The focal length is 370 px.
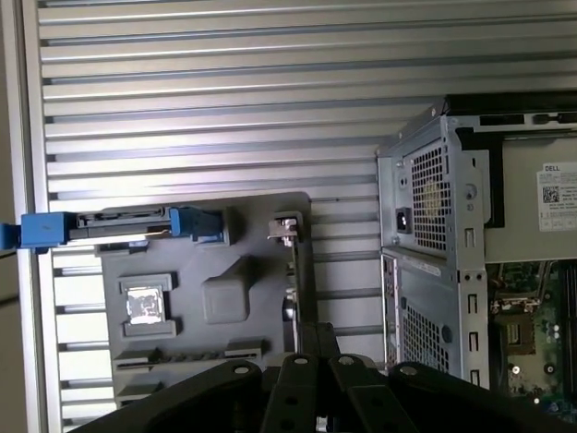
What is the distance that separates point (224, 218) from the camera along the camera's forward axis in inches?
13.18

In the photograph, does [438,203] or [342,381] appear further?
[438,203]

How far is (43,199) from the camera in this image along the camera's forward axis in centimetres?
37.7

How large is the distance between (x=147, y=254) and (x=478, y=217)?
30.1 centimetres

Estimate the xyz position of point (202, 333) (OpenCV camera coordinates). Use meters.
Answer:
(-0.088, 0.119, 0.369)

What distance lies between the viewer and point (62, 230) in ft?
0.717

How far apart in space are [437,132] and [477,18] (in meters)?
0.218

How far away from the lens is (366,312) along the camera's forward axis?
1.235ft

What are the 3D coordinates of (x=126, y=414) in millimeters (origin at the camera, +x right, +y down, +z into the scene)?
(-38, 46, 83)

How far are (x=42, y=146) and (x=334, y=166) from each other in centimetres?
30.4

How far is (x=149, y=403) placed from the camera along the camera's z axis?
0.088m

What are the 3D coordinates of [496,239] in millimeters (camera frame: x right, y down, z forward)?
(128, 14, 222)

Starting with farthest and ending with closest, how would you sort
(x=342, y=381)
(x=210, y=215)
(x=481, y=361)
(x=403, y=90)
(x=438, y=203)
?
(x=403, y=90)
(x=210, y=215)
(x=438, y=203)
(x=481, y=361)
(x=342, y=381)

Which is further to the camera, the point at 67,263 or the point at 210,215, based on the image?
the point at 67,263

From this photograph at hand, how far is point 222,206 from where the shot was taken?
1.219 feet

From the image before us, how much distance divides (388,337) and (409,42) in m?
0.299

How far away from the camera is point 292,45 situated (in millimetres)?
376

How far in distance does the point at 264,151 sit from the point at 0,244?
0.766ft

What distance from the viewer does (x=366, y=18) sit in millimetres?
375

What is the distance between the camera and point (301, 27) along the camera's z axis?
37.5 cm

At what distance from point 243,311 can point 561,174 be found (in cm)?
21.7

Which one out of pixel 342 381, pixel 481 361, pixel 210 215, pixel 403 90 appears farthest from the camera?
pixel 403 90
